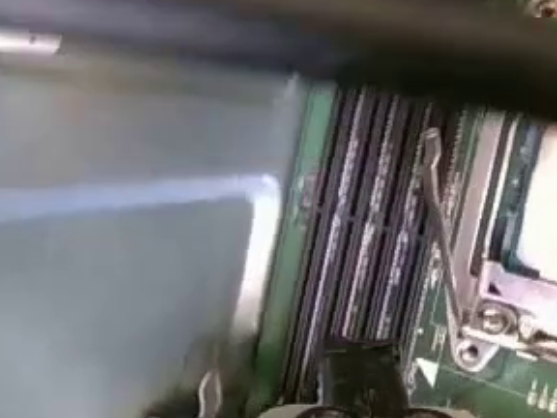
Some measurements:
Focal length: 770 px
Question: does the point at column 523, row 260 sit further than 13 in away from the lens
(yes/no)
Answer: No.

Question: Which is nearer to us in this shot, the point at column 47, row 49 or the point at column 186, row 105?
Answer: The point at column 47, row 49 is closest.

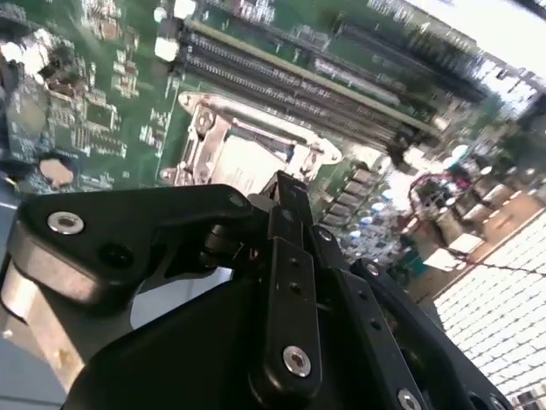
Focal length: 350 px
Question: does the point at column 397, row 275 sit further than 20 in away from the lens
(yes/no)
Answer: No.

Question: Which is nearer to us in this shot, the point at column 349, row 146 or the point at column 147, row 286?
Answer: The point at column 147, row 286 is closest.

